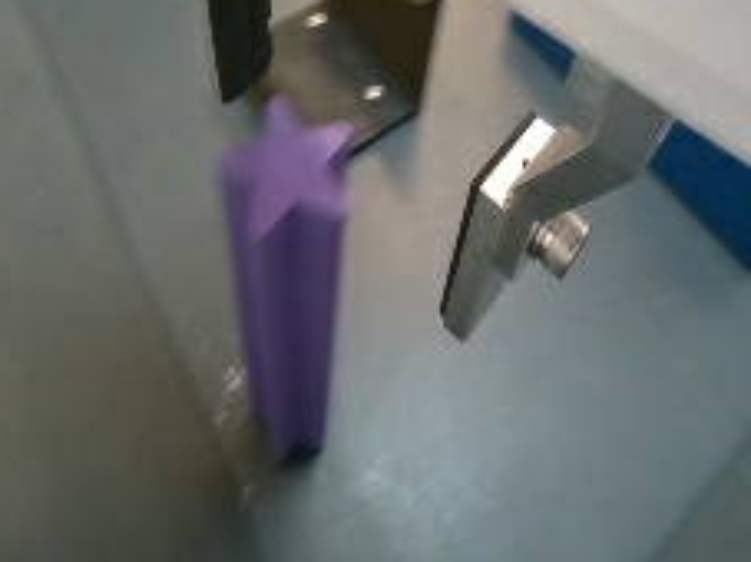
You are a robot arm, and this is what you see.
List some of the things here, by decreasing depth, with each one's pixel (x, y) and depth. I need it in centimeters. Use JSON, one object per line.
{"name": "blue plastic object", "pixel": [716, 186], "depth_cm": 33.5}
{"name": "purple star-shaped prism", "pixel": [286, 196], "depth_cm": 15.5}

